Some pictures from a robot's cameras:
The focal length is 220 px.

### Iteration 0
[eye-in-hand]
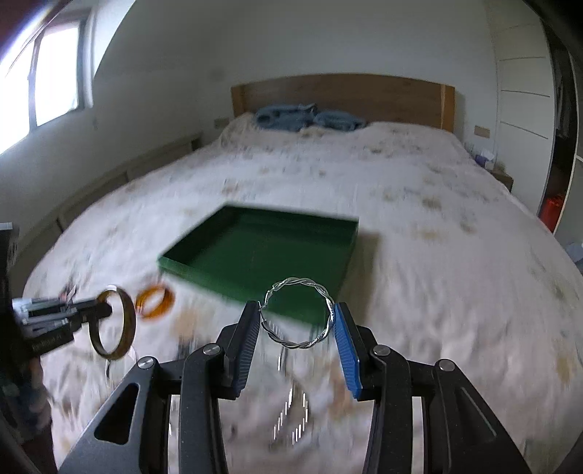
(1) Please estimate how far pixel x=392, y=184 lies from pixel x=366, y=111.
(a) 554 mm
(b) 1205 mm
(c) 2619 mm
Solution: b
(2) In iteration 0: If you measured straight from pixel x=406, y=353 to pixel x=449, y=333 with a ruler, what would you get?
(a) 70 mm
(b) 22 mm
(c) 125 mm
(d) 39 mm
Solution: a
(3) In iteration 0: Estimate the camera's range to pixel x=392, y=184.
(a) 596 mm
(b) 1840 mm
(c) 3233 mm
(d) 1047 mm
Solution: a

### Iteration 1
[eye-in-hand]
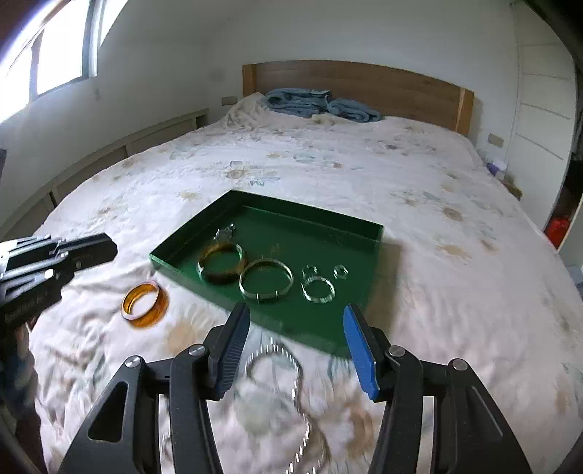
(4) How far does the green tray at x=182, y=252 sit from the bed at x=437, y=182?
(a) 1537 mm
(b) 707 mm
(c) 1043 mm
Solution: b
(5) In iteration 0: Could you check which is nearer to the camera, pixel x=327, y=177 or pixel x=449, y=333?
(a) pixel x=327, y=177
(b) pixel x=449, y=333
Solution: b
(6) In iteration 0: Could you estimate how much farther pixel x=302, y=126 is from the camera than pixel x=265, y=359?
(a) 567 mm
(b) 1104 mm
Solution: b
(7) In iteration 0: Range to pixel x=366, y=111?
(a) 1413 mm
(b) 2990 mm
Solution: a
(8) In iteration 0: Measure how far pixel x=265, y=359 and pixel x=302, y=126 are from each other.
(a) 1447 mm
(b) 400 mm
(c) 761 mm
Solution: a
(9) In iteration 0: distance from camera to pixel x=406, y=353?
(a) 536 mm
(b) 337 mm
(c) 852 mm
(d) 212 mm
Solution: d
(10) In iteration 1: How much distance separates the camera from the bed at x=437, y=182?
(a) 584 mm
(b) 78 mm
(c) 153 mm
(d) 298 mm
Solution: a
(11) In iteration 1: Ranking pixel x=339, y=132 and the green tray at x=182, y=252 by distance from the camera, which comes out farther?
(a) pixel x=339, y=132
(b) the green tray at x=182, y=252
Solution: a
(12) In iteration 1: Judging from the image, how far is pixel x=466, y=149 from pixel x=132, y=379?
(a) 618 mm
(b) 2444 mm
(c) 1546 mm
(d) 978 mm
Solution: c
